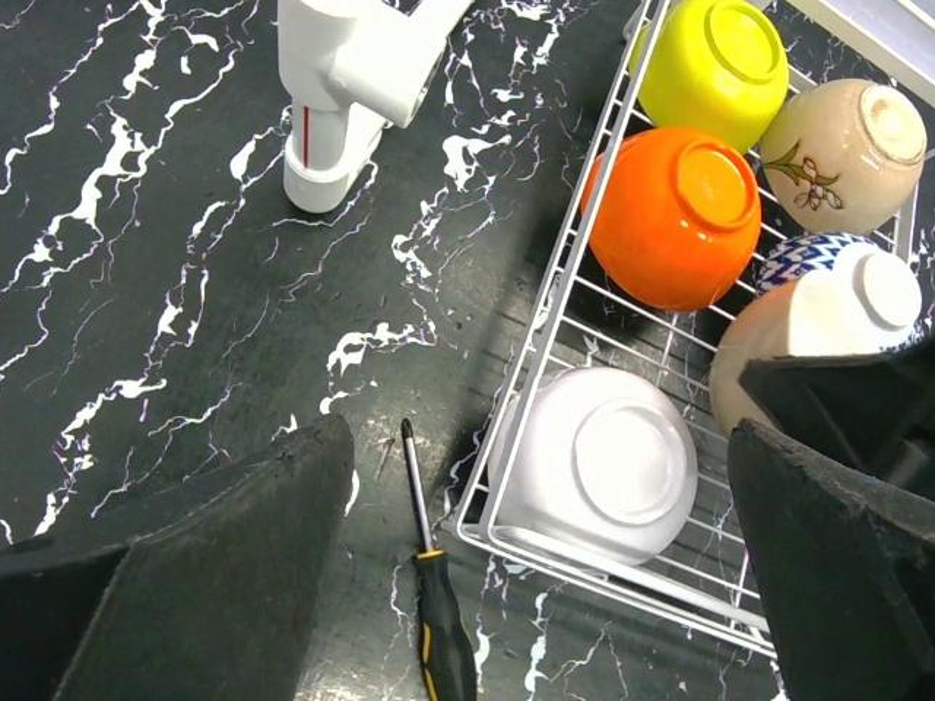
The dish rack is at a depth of 16.3 inches.
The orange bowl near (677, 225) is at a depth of 13.6 inches.
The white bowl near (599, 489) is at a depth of 11.2 inches.
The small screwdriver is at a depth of 12.3 inches.
